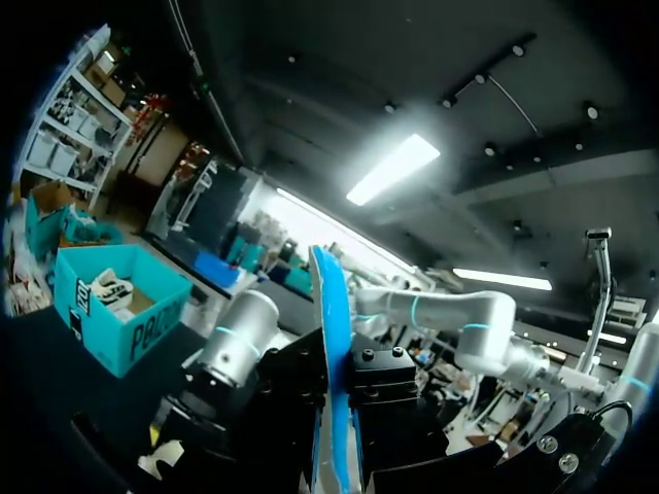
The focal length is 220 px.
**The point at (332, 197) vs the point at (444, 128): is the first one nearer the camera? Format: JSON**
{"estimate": false}

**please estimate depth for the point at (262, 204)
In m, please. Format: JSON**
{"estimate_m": 4.24}

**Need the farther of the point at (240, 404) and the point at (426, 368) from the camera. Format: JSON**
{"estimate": "point at (426, 368)"}

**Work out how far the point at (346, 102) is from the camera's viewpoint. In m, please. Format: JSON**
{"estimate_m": 2.14}

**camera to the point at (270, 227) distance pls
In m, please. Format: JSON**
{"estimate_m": 4.12}

